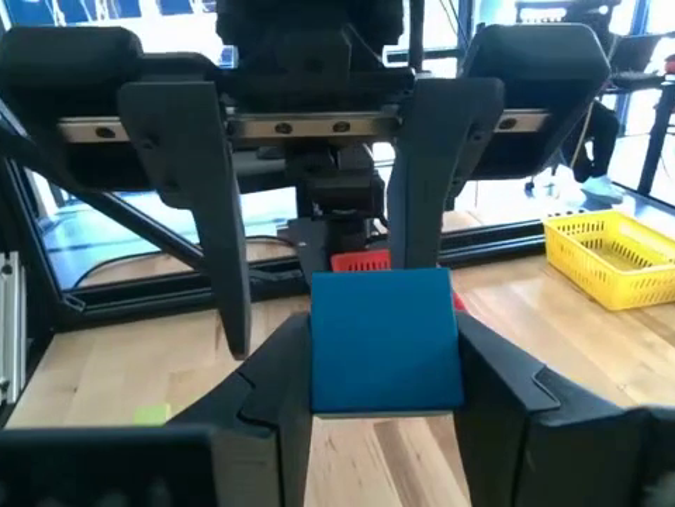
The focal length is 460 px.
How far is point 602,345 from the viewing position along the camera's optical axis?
1.491 ft

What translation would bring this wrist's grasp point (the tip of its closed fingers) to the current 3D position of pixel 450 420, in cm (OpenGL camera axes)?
(8.8, -12.4, -28.1)

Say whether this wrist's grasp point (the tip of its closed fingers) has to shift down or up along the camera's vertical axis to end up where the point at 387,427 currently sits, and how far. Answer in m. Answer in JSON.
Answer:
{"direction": "down", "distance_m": 0.125}

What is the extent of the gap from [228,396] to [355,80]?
129mm

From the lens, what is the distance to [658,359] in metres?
0.43

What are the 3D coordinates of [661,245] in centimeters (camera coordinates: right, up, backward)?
(38.4, 0.9, -54.0)

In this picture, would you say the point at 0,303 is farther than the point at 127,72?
Yes

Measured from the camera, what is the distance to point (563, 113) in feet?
0.56

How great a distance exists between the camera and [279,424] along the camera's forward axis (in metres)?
0.07

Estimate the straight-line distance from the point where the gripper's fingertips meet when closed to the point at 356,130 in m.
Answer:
0.09

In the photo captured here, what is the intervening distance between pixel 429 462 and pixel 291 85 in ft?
0.98

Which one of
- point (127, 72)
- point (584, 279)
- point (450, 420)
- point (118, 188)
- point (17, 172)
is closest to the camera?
point (127, 72)

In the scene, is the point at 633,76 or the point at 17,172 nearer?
the point at 17,172

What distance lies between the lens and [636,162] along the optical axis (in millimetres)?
3368

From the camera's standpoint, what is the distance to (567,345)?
0.46m

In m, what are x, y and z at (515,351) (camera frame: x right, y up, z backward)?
(0.032, -0.018, -0.082)

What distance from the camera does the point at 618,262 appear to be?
0.59 metres

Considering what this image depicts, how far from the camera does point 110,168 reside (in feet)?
0.60

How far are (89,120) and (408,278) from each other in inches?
5.16

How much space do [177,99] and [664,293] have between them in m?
0.55

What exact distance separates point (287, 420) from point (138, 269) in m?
0.63

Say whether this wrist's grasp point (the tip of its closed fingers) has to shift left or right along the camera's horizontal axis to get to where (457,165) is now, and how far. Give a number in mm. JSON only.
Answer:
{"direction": "right", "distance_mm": 36}

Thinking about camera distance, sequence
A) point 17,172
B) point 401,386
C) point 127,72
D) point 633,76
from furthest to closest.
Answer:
point 633,76 → point 17,172 → point 127,72 → point 401,386

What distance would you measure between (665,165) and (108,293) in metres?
4.05

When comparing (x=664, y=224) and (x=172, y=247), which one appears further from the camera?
(x=664, y=224)

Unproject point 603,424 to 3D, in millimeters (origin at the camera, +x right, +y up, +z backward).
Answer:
(28, -18, -48)

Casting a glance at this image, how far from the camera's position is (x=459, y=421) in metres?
0.09
